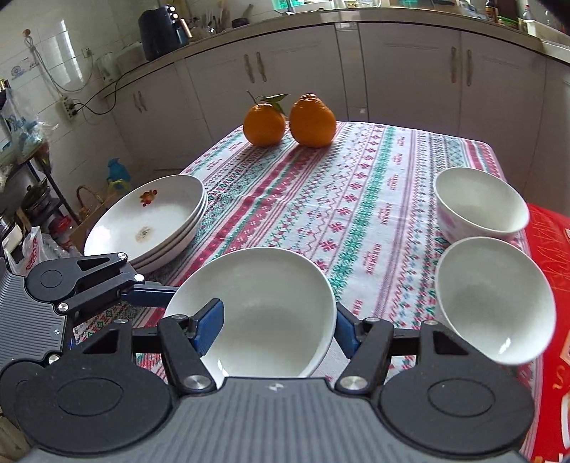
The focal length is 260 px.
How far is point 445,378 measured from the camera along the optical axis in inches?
1.95

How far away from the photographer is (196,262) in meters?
0.29

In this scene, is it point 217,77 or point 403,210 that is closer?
point 403,210

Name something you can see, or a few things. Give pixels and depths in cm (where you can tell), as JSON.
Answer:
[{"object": "patterned-cloth bench", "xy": [342, 214], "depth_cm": 29.5}, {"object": "red carton", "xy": [549, 256]}]

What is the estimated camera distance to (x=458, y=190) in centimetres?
23.7

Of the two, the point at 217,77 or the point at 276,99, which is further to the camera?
the point at 217,77

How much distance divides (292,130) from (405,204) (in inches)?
9.09

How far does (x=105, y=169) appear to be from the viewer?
1528 mm

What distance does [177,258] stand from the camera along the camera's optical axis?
29.9cm

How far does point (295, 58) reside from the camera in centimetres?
85.9

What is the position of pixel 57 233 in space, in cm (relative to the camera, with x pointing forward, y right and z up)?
(112.5, -123.9, 6.1)

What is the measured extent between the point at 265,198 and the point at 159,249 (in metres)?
0.15

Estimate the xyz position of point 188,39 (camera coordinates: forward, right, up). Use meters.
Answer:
(1.021, -0.453, 1.071)

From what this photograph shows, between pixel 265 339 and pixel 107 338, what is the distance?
10.0 centimetres

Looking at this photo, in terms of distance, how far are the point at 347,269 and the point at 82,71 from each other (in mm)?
2012

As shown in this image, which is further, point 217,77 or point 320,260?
point 217,77

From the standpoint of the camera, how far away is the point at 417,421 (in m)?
0.04

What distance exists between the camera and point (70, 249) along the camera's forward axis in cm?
100.3
